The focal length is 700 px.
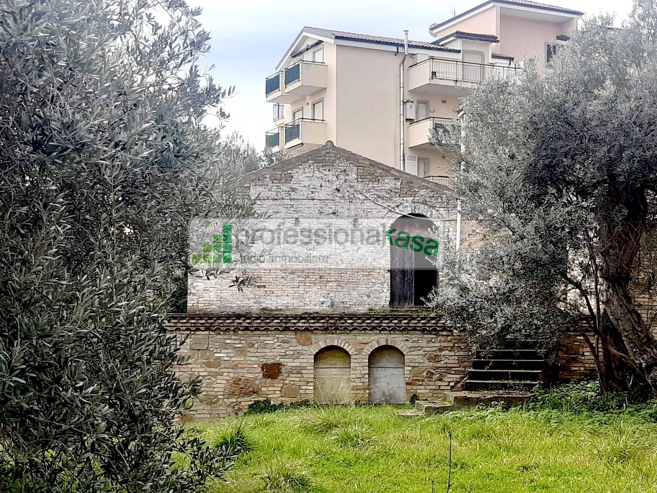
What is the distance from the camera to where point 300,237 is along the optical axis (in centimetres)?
1856

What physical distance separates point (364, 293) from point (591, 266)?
25.6 ft

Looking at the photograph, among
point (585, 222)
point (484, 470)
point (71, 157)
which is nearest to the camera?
point (71, 157)

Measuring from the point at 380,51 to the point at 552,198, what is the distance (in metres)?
20.4

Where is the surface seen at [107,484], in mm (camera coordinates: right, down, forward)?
(-1567, 1692, 5000)

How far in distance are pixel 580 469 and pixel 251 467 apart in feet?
13.6

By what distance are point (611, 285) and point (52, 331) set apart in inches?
394

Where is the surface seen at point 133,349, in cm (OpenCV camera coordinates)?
(-135, 72, 488)

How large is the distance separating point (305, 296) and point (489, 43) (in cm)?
1778

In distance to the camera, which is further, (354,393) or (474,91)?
(354,393)

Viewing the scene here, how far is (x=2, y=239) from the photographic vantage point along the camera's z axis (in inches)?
173

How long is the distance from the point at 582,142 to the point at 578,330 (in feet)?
12.9

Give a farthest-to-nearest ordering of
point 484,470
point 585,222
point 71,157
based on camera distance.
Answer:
point 585,222 → point 484,470 → point 71,157

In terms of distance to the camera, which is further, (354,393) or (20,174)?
(354,393)

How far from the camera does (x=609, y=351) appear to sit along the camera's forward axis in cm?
1270

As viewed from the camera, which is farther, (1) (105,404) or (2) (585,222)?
(2) (585,222)

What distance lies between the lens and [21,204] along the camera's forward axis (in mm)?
4605

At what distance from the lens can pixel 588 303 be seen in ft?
37.7

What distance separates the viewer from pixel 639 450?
9.28 metres

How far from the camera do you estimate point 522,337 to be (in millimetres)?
12688

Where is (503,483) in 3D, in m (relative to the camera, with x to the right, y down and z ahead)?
(2.10, 2.85, 8.45)

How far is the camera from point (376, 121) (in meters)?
30.0

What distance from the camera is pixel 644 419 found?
36.3 ft
